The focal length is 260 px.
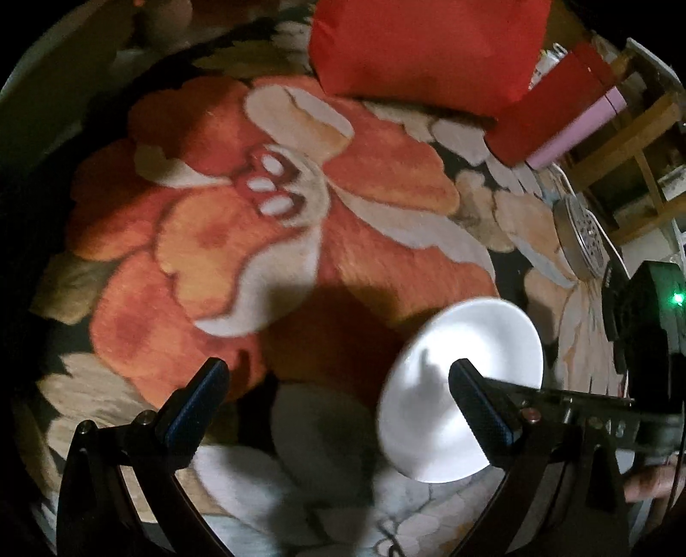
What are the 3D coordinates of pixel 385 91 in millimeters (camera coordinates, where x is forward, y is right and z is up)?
(215, 44, 198)

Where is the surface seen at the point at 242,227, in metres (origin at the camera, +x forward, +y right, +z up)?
(0.158, -0.064, 0.037)

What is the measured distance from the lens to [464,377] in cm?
9.3

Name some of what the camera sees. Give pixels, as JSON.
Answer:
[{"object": "bowl", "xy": [426, 400]}, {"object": "red box", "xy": [553, 103]}, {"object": "pink tumbler", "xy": [579, 129]}, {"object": "red bag", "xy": [429, 43]}, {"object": "perforated metal lid", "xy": [583, 240]}]

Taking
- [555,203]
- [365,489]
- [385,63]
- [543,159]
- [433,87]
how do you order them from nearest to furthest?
[365,489]
[385,63]
[433,87]
[543,159]
[555,203]

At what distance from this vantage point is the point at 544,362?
0.689 ft

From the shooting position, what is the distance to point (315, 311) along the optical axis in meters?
0.159

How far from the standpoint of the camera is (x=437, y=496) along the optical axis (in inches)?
5.71

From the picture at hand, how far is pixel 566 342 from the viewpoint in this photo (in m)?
0.231

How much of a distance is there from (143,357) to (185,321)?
0.037m

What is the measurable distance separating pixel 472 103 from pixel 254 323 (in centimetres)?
32.5

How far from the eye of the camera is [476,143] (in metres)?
0.271

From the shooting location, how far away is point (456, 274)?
0.198 m

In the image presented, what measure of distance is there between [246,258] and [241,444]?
0.113 meters

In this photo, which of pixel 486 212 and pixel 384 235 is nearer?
pixel 384 235

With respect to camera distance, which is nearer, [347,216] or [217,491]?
[217,491]

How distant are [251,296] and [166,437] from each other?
10.1cm

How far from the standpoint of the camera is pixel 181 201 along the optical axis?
5.89 inches
